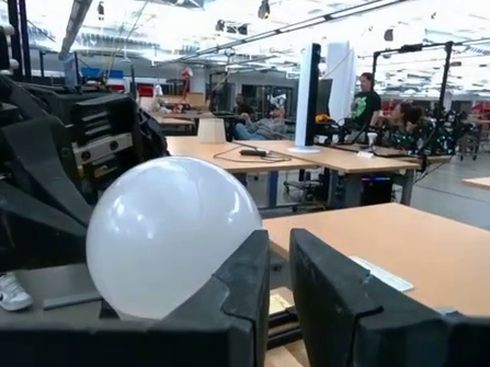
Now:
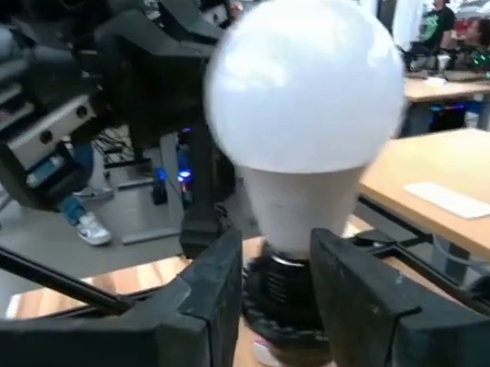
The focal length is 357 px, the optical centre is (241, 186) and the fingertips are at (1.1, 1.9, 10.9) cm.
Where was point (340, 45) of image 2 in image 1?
[202, 206]
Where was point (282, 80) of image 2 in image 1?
[153, 234]
